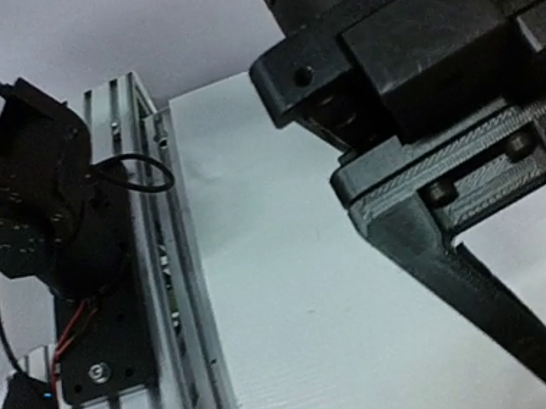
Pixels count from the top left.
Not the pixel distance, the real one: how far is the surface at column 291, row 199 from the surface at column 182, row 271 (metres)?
0.096 m

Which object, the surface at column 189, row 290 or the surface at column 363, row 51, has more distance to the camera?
the surface at column 189, row 290

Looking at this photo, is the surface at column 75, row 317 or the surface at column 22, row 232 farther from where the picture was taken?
the surface at column 75, row 317

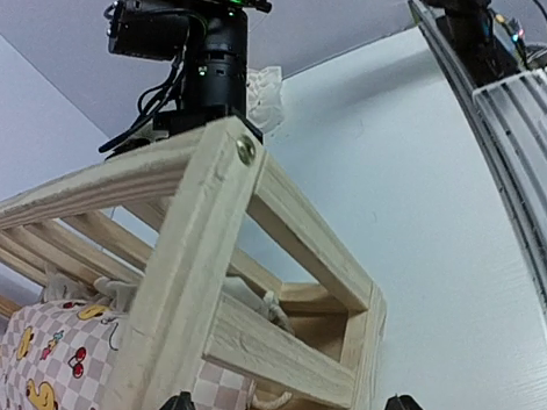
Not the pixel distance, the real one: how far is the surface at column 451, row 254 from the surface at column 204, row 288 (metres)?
0.323 m

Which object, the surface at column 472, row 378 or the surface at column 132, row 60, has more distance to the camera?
the surface at column 132, row 60

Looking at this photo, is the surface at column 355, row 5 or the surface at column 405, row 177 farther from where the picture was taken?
the surface at column 355, row 5

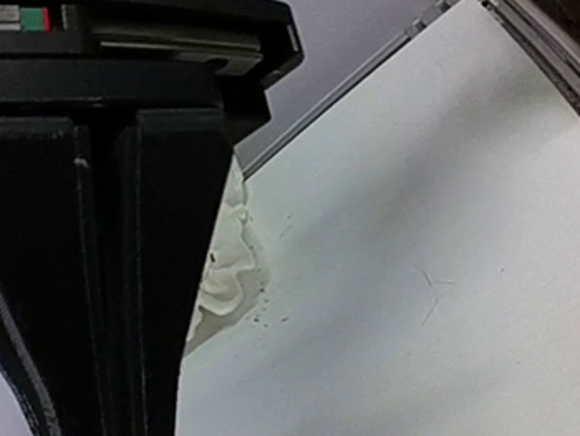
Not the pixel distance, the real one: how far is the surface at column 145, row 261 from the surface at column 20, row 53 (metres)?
0.039 m

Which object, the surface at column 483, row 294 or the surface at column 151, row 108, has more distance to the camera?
the surface at column 483, row 294

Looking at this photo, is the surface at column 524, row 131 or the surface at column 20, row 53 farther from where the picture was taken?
the surface at column 524, row 131

